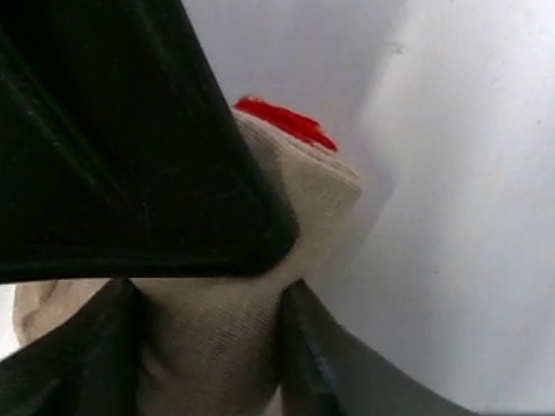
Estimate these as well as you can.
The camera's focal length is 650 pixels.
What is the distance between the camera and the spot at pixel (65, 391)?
Its depth is about 0.080 m.
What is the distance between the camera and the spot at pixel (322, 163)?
Its depth is about 0.134 m.
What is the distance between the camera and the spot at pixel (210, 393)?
Its depth is about 0.129 m.
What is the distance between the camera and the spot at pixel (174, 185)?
Its depth is about 0.108 m.
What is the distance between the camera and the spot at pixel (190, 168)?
Its depth is about 0.108 m.
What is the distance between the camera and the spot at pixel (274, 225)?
Its depth is about 0.123 m.
